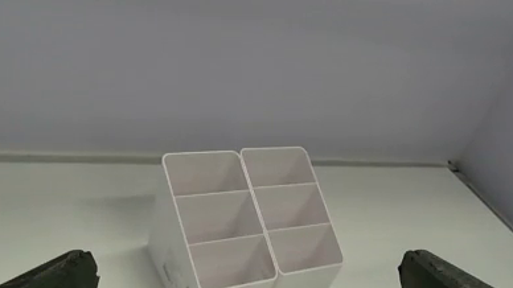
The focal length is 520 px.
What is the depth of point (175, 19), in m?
0.681
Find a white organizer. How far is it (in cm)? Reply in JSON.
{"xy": [243, 245], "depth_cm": 56.2}
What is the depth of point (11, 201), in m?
0.623
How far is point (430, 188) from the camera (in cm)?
95.9
